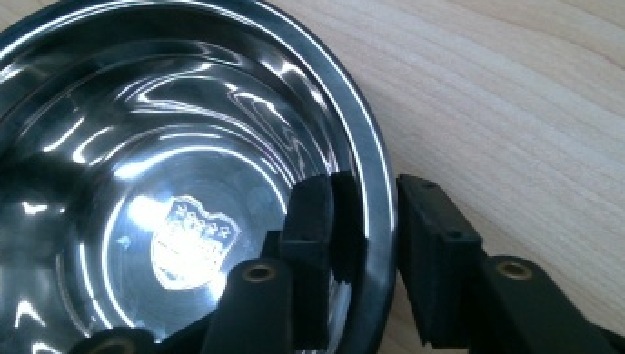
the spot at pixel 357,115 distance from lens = 85 mm.
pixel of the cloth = Not in this picture.
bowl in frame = Yep.
